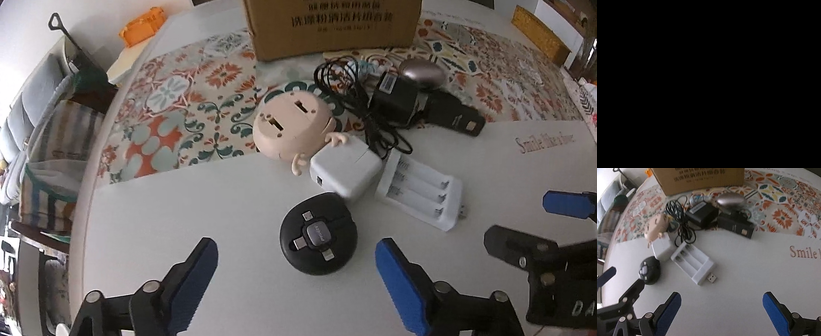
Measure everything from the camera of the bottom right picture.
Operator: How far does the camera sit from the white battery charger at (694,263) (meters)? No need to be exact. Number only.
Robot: 0.18
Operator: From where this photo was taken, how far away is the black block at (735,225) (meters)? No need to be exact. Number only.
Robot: 0.18
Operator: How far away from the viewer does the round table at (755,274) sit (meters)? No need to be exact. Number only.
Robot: 0.17
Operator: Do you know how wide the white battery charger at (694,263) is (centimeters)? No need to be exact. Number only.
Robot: 5
